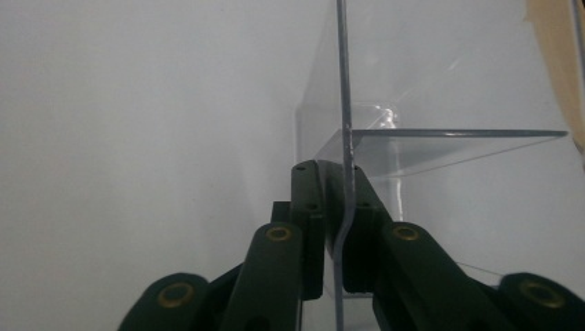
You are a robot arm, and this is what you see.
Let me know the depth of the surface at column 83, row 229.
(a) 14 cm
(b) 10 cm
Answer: a
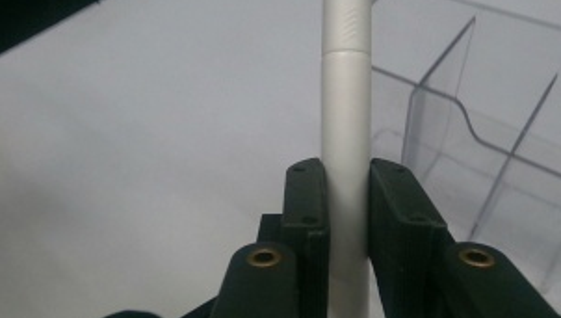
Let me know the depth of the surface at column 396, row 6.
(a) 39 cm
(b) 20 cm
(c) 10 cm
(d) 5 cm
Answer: b
